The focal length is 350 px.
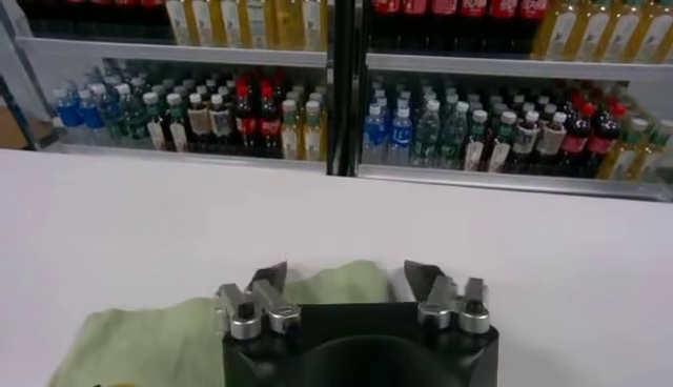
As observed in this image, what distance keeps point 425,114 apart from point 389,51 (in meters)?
0.204

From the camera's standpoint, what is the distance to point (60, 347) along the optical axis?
0.590 feet

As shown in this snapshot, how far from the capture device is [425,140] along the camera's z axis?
3.412 ft

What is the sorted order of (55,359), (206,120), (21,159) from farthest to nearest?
(206,120) → (21,159) → (55,359)

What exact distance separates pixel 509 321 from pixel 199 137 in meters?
1.095

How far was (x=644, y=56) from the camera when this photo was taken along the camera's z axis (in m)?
0.874

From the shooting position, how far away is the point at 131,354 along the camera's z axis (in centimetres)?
17.7

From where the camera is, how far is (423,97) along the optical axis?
1.055 meters

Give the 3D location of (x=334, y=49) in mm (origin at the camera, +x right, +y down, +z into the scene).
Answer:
(-13, -354, 833)

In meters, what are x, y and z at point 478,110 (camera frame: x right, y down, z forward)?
(0.400, -0.250, 1.002)

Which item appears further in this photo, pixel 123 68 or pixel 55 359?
pixel 123 68

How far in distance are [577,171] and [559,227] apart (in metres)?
0.956

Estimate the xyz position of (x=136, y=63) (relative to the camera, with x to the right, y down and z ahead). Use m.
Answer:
(-0.720, -0.472, 1.219)

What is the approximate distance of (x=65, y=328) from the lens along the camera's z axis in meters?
0.188

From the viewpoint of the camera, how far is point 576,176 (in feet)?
3.406

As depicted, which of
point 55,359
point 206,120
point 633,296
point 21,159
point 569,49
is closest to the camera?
point 55,359

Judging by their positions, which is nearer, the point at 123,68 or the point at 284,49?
the point at 284,49

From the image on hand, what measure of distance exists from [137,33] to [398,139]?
796 mm

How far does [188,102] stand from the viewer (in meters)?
1.101

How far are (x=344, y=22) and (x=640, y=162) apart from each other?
934 mm

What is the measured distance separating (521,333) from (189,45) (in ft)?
3.460

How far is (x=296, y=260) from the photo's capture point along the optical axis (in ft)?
0.752

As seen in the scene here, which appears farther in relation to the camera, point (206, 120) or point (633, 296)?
point (206, 120)
